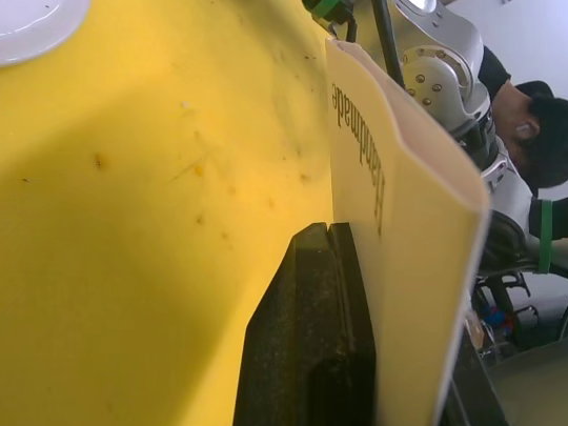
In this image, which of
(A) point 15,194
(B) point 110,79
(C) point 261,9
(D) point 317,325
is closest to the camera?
(D) point 317,325

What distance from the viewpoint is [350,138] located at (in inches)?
3.06

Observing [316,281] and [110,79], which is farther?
[110,79]

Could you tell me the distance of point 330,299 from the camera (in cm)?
6.4

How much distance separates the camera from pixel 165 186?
0.510 feet

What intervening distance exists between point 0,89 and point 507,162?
0.34 metres

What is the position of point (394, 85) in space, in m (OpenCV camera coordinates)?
(0.017, -0.020, 0.064)

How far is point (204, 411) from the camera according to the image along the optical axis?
0.448ft

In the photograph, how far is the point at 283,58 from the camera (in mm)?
278

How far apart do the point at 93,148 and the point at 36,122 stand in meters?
0.02

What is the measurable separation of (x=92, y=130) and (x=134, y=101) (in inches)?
1.05

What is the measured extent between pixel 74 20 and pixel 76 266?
0.08 metres

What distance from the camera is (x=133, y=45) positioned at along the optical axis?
6.51 inches

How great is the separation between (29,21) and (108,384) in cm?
10.3

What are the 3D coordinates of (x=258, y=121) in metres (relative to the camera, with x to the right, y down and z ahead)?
(-0.014, -0.050, 0.227)

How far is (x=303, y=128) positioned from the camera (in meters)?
0.27

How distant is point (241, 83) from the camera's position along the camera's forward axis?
0.736 ft

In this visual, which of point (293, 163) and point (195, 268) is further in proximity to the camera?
point (293, 163)

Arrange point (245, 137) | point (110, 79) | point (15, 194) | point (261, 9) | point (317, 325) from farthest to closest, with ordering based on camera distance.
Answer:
point (261, 9), point (245, 137), point (110, 79), point (15, 194), point (317, 325)

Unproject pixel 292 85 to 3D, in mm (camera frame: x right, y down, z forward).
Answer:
(6, -85, 275)

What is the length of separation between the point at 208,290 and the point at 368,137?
10.8cm

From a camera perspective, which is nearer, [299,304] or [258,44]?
[299,304]

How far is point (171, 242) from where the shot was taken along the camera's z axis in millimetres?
149
